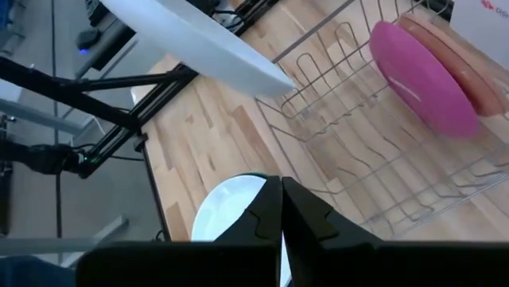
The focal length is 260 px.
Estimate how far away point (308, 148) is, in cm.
50.5
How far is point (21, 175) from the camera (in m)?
2.917
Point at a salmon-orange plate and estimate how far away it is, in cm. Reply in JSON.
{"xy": [468, 67], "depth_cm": 27.1}
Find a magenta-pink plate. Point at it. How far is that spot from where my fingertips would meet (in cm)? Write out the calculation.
Where the fingertips would meet: pixel (282, 188), depth: about 10.9 cm
Magenta-pink plate: pixel (417, 76), depth: about 28.4 cm
Ahead = object depth - fingertip depth = 28.4 - 10.9 = 17.5 cm
Right of the fingertips: about 16.8 cm
Down from the fingertips: about -9.4 cm
Straight-line distance = sqrt(ahead^2 + right^2 + down^2) = sqrt(17.5^2 + 16.8^2 + (-9.4)^2) = 26.0 cm
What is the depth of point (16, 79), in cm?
54.0
